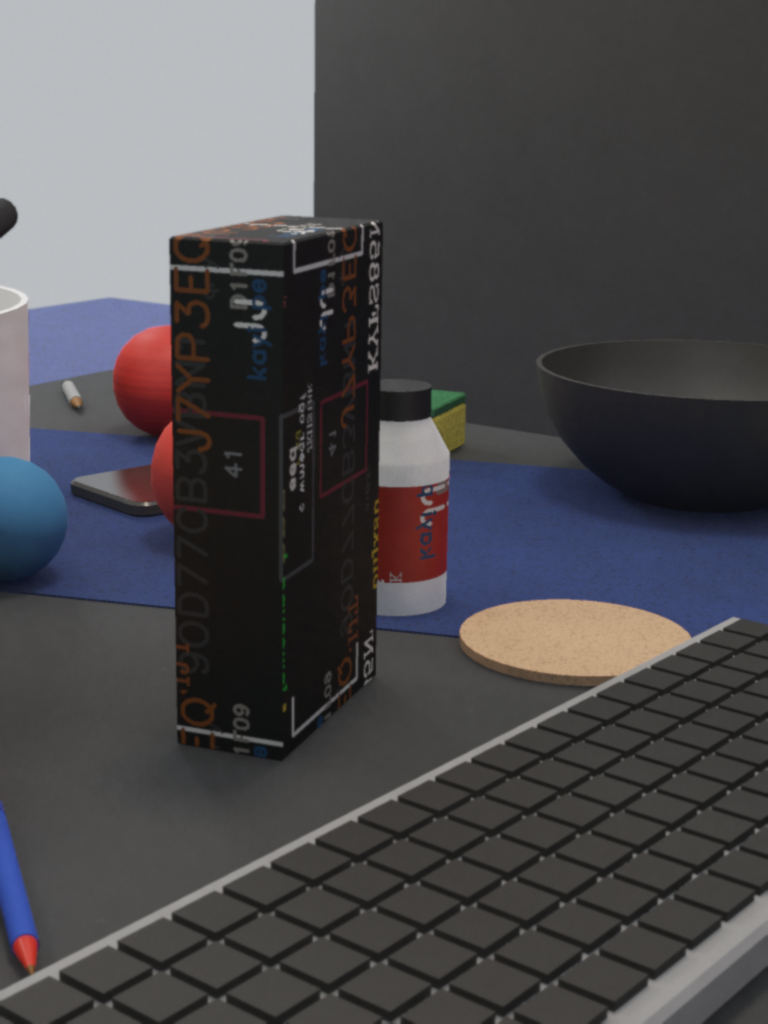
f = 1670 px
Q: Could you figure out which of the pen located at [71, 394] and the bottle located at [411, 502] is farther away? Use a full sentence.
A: Seen from the camera, of the pen located at [71, 394] and the bottle located at [411, 502] the further one is the pen.
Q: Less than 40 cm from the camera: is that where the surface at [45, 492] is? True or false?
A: false
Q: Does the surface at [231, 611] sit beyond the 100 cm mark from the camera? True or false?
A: false
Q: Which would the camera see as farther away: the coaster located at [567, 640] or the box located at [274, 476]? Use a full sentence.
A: Of the coaster located at [567, 640] and the box located at [274, 476], the one with the larger depth is the coaster.
